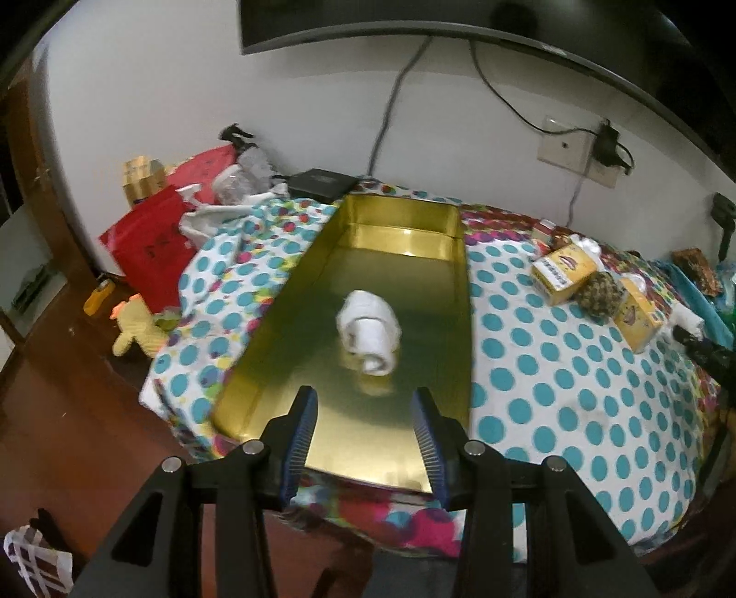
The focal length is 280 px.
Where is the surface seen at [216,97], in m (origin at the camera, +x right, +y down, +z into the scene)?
(-0.336, -0.502, 0.431)

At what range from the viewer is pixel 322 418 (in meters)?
0.204

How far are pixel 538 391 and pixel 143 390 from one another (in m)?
0.558

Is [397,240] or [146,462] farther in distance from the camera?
[146,462]

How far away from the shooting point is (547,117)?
30.6 centimetres

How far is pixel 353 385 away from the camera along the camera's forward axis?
0.224m

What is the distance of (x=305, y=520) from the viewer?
0.369 metres

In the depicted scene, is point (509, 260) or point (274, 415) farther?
point (509, 260)

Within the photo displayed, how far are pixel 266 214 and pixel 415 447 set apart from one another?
42.3 cm

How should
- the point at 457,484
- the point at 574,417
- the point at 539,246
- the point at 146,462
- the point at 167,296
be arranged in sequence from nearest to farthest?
the point at 457,484, the point at 574,417, the point at 539,246, the point at 167,296, the point at 146,462

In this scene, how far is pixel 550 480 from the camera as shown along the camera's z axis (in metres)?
0.056

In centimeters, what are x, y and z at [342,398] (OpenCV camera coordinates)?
(-1.6, 6.4, 21.6)

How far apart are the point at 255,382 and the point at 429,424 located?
15.7 cm

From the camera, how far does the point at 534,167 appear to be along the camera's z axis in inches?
15.09

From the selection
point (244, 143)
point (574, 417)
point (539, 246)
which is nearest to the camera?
point (574, 417)

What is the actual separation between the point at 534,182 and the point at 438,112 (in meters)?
0.212

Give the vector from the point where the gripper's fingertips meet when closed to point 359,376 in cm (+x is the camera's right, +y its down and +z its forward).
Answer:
(-0.3, 1.4, 9.9)

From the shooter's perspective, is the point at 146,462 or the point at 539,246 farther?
the point at 146,462

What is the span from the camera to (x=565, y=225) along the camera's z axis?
0.431 m

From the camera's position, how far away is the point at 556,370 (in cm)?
22.6

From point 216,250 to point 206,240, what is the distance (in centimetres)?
5.7

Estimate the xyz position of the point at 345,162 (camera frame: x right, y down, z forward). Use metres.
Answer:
(-0.036, -0.309, 0.503)

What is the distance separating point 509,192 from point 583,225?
0.566 ft

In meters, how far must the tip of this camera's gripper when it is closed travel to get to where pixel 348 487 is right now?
0.091

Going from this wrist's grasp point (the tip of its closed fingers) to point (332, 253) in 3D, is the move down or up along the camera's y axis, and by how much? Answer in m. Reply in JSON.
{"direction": "up", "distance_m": 0.114}

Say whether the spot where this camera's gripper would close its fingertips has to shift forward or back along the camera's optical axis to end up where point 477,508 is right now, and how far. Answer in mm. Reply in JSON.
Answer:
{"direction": "back", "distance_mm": 79}

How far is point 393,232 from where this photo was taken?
0.378 m
